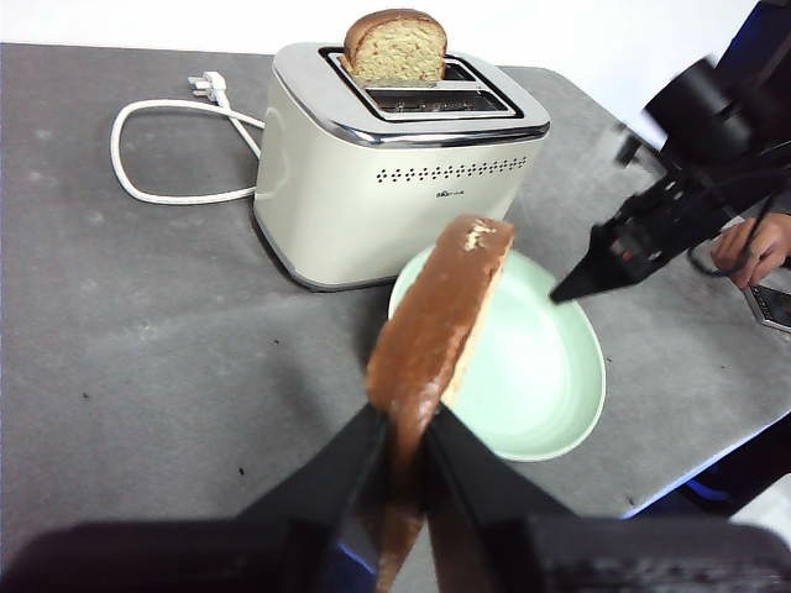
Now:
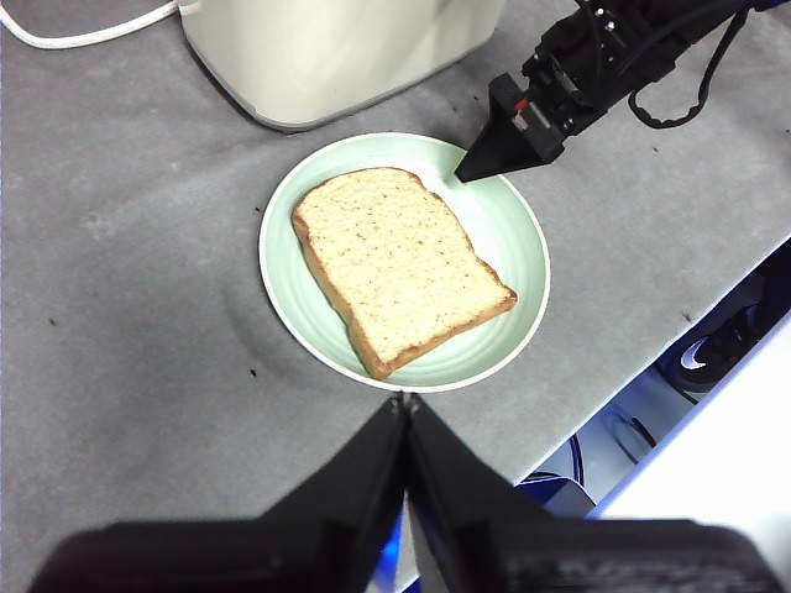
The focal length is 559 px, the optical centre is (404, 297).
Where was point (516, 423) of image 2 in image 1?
hidden
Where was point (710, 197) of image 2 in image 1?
[654, 405]
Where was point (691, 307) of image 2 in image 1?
[635, 493]
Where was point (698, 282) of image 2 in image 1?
[642, 473]
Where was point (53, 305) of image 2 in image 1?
[90, 383]
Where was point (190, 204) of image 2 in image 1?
[224, 328]
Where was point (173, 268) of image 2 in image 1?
[197, 373]
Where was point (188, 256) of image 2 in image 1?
[211, 366]
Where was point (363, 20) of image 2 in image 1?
[391, 219]
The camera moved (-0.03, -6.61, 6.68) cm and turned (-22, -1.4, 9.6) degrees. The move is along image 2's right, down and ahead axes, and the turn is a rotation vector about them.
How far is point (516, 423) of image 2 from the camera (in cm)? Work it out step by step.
Same point in image 1: hidden, so can't triangulate
Estimated depth ≈ 36.8 cm
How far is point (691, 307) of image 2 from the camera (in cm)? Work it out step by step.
Same point in image 1: (635, 493)
Lens distortion: small
With the camera's turn undone = (635, 493) rotated by (22, 1.4, -9.6) degrees = (652, 232)
Shift in y = 232 - 307 = -75 px
Pixels from centre = 232 - 297 = -65 px
Depth = (focal length * move down - pixels from centre * move ahead) / shift = (559 * (-6.61) - (-65) * 6.68) / (-75) = (-3694.99 - (-434.2)) / (-75) = -3260.79 / (-75) = 43.5 cm
